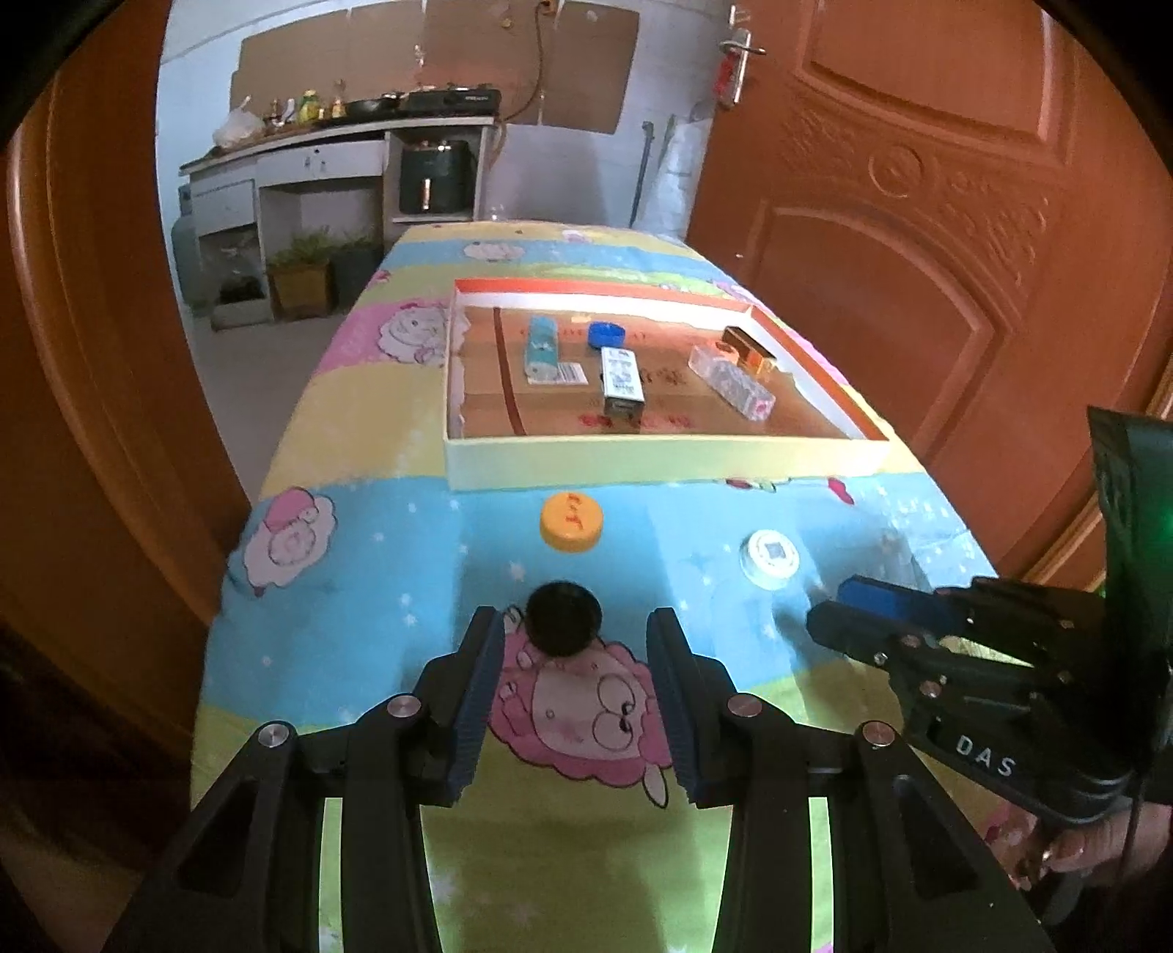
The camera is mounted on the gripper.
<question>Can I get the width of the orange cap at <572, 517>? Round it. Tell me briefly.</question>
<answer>The real width of the orange cap at <572, 517> is roughly 1 inch.</answer>
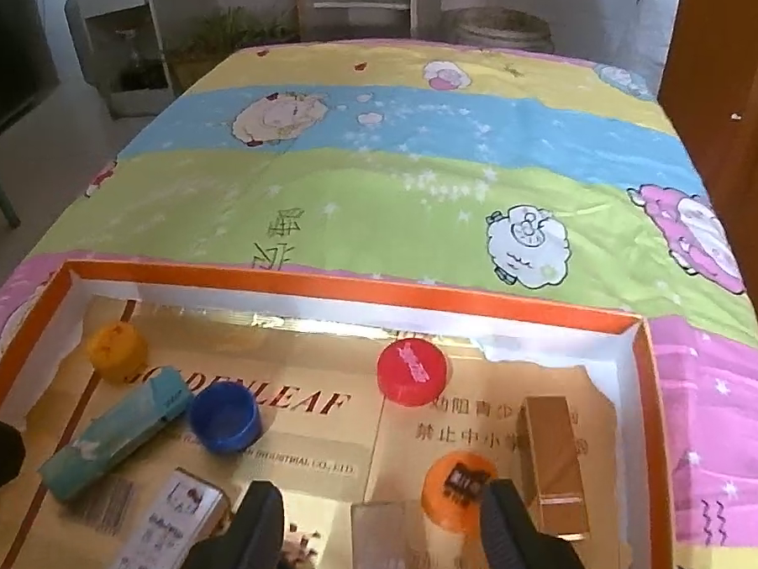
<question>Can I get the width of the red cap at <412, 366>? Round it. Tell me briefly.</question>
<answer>The real width of the red cap at <412, 366> is roughly 1 inch.</answer>
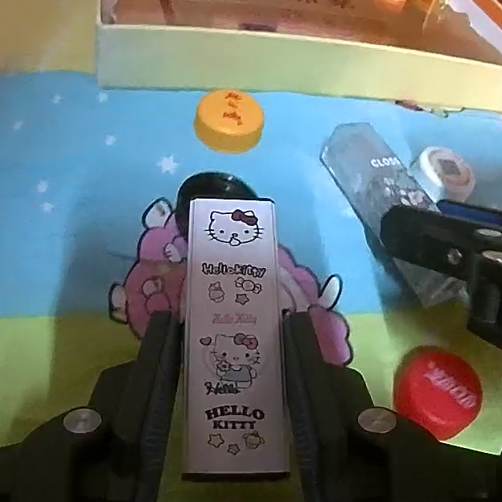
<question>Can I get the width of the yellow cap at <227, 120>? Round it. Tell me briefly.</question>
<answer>The real width of the yellow cap at <227, 120> is roughly 1 inch.</answer>
